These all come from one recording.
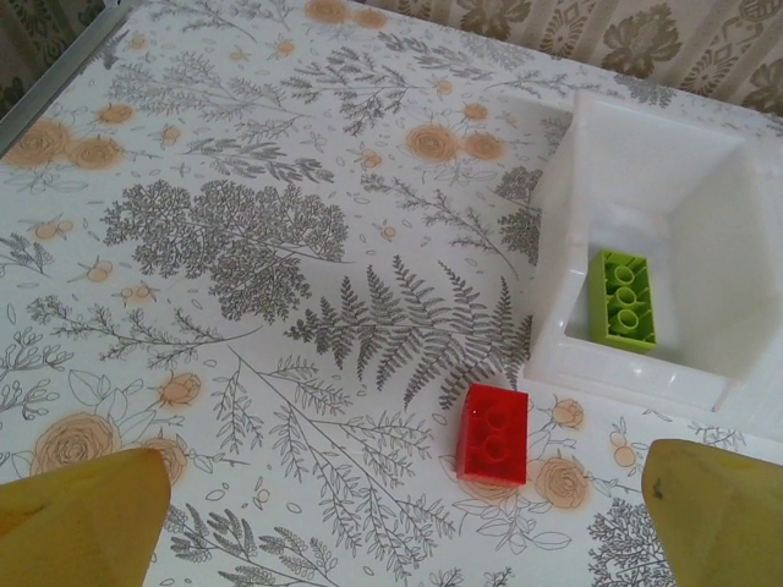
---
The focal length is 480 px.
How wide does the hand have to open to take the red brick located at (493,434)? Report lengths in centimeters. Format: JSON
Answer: {"value_cm": 3.6}
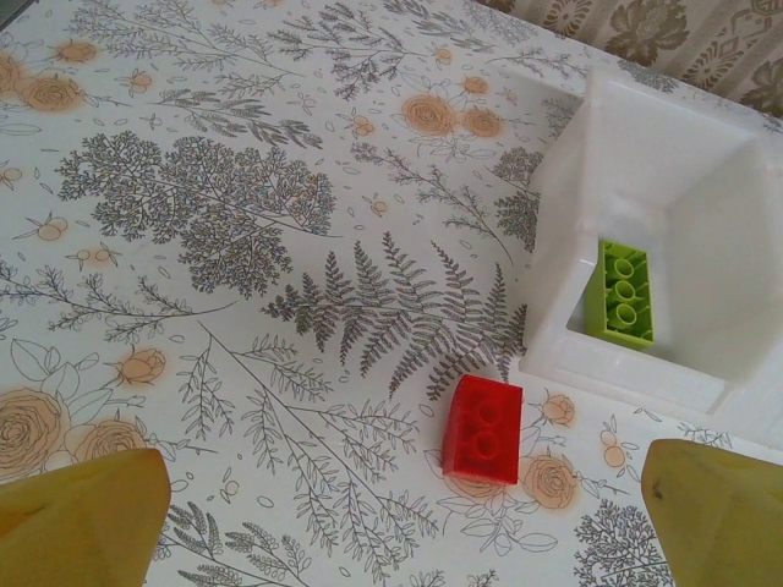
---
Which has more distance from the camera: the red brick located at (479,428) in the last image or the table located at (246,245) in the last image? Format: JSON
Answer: {"value": "table"}
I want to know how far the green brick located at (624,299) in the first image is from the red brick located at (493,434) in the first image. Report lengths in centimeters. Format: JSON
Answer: {"value_cm": 13.0}
